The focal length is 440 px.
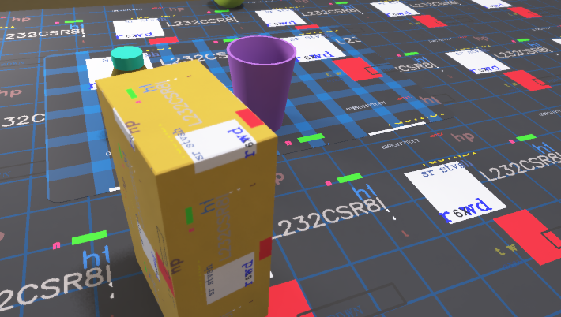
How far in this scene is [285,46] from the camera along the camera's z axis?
1.658 ft

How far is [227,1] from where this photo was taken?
32.37 inches

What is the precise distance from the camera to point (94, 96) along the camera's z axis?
0.569 metres

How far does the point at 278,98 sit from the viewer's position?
0.492 m

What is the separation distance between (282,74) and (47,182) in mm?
258

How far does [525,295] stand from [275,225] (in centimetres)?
22.0

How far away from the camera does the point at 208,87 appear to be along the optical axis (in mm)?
266

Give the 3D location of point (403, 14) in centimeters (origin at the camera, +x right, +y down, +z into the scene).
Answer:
(25.0, -29.3, 88.4)

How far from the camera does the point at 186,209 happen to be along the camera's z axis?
8.84 inches

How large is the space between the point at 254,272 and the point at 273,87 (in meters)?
0.241

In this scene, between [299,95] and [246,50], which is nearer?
[246,50]

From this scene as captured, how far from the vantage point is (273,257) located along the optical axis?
1.239ft

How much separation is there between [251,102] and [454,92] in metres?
0.321

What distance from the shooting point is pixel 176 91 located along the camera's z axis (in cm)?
26.1

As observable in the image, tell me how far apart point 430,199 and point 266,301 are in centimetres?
21.5

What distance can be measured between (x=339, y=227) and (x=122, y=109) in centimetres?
23.6

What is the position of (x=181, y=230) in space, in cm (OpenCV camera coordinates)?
(-5.1, 3.8, 23.1)

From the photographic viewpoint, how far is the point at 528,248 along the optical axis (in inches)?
15.69

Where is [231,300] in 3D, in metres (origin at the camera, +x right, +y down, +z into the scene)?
(-0.033, 0.094, 0.293)
